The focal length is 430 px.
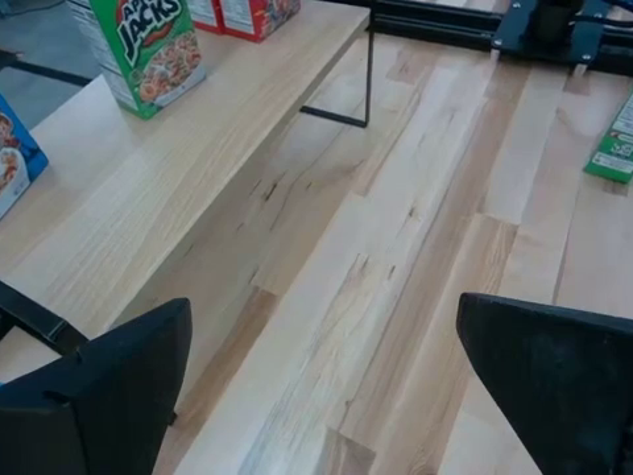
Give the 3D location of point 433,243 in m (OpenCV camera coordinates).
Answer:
(0.118, 0.006, 0.448)

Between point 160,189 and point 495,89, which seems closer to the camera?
point 160,189

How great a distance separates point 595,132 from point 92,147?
547 mm

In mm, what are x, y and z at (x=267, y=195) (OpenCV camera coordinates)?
(-58, -48, 494)

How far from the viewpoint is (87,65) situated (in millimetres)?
2354

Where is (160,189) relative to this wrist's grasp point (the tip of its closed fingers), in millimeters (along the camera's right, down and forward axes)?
(-113, -55, 188)

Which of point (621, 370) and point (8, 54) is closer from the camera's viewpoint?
point (621, 370)

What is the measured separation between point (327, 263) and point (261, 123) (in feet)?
0.550

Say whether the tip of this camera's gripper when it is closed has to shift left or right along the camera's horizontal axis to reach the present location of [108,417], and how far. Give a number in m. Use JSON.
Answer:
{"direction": "left", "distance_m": 0.035}

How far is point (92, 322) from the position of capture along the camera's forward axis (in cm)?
23.6

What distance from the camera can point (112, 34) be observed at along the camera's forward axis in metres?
0.286

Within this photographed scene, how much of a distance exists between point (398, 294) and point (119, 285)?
0.860 feet

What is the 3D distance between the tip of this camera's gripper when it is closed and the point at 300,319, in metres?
0.313

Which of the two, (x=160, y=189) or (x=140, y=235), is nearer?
(x=140, y=235)

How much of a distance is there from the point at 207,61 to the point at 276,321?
254 mm

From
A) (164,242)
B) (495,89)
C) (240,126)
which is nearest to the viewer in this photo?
(164,242)

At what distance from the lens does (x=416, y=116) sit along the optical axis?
56.1cm

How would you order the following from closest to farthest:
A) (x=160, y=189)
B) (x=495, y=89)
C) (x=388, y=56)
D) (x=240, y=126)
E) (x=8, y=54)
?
(x=160, y=189), (x=240, y=126), (x=495, y=89), (x=388, y=56), (x=8, y=54)

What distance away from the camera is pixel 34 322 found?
0.205m

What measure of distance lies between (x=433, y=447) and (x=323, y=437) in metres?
0.090

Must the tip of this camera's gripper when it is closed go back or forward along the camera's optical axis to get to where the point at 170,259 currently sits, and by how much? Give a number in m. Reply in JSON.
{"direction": "forward", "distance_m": 0.156}

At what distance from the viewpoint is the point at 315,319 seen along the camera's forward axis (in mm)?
416

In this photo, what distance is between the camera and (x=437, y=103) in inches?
22.63

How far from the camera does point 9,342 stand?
408mm

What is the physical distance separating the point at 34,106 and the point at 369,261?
238.4 cm

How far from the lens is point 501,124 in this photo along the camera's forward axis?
544 millimetres

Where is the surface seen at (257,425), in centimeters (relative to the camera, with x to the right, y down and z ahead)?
(-5.2, 16.4, 36.7)
